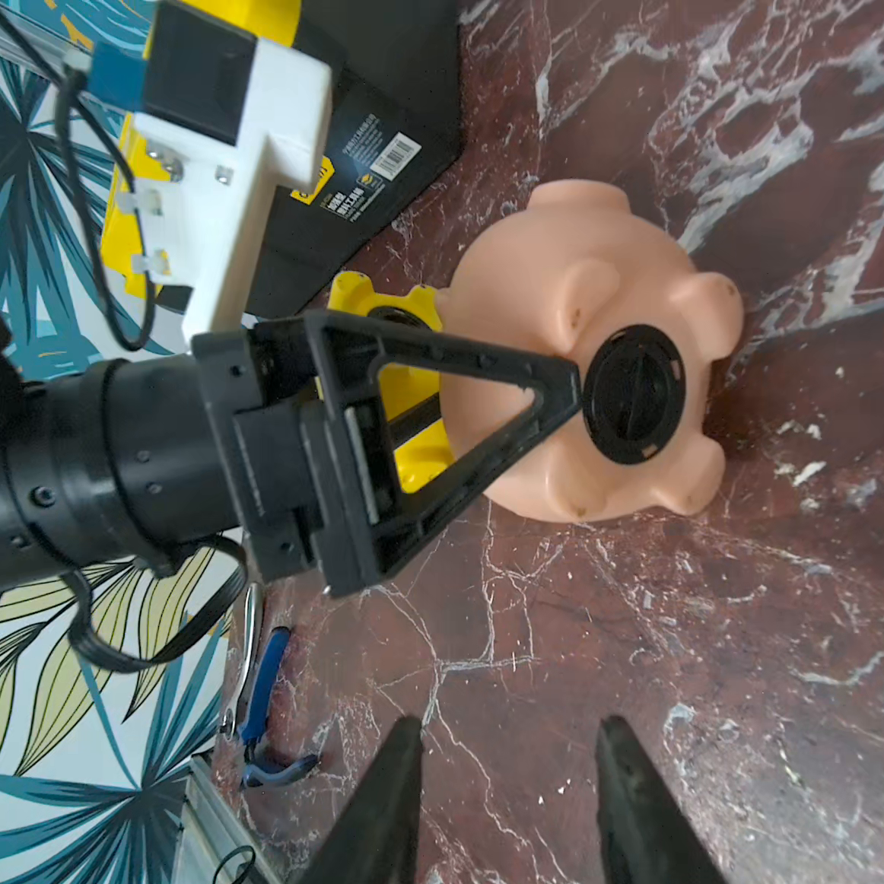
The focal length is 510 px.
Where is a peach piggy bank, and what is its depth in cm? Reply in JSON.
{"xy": [575, 283], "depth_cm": 14.6}
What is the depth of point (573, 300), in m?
0.146
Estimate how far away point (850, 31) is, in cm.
20.0
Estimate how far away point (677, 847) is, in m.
0.065
